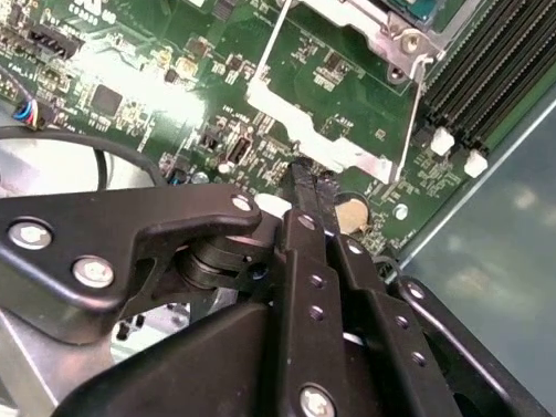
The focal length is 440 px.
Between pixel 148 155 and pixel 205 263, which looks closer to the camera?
pixel 205 263

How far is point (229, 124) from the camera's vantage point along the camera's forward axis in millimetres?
196

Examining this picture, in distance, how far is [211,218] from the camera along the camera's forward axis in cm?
10.2

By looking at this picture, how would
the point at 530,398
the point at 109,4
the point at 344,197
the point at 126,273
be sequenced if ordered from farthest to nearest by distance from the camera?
the point at 344,197
the point at 109,4
the point at 530,398
the point at 126,273

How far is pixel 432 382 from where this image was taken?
0.08 meters

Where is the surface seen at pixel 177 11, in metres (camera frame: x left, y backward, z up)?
(0.039, -0.172, 0.077)

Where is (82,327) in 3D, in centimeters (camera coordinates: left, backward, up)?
(3.0, -6.6, -1.8)

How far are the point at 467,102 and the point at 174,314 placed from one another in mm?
151

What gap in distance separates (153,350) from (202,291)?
0.137ft

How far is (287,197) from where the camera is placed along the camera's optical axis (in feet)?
0.50

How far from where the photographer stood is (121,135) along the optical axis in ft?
0.64

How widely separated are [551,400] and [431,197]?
0.352 ft

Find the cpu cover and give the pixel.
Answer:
(297, 117)

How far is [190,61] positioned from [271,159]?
0.182ft

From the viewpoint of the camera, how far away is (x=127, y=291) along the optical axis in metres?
0.07

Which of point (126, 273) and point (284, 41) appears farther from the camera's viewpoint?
point (284, 41)

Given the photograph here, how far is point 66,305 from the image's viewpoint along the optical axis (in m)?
0.06

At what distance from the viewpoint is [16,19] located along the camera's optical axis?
16.8 centimetres
